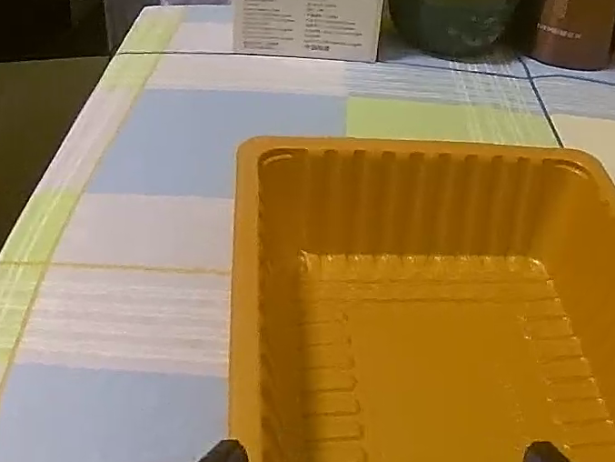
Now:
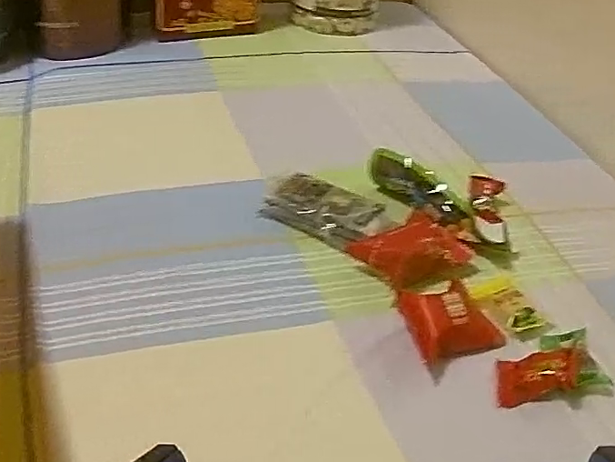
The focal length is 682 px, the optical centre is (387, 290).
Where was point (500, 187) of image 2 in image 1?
out of view
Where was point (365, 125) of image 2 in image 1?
out of view
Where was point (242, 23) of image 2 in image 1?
out of view
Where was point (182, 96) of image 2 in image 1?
out of view
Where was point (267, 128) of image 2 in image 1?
out of view
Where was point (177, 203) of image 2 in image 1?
out of view
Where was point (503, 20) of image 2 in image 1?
out of view
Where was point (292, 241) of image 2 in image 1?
out of view
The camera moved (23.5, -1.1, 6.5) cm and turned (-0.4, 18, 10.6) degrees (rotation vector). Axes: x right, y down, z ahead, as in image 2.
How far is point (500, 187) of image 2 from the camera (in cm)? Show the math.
In image 1: out of view, so can't triangulate
Depth ≈ 48.3 cm
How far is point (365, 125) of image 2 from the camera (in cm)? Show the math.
In image 1: out of view, so can't triangulate
Depth ≈ 56.1 cm
